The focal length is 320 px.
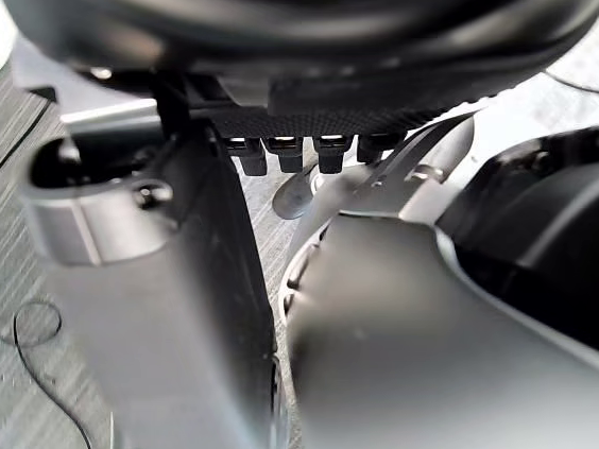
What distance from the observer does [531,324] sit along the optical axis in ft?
0.193

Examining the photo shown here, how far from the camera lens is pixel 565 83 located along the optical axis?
59.5cm

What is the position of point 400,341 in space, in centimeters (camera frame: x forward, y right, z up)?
(6.7, 2.2, -2.5)

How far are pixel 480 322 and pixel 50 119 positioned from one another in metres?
0.766

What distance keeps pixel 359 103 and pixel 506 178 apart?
73 mm

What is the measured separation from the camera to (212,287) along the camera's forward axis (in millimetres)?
53

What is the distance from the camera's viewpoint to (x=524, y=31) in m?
0.045

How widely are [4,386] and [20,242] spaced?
0.972 feet

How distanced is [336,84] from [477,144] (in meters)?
0.091

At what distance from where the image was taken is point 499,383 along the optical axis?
5.5 cm

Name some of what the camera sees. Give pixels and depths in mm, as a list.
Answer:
- floor (26,290): 628 mm

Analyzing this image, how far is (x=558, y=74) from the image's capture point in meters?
0.594

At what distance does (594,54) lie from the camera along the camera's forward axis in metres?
0.590

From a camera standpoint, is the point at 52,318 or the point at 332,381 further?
the point at 52,318

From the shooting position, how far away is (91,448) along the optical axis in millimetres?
641

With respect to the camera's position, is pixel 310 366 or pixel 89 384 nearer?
pixel 310 366

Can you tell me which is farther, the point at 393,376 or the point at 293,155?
the point at 293,155

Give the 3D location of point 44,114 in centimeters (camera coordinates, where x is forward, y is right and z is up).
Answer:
(60.7, -47.2, 20.4)
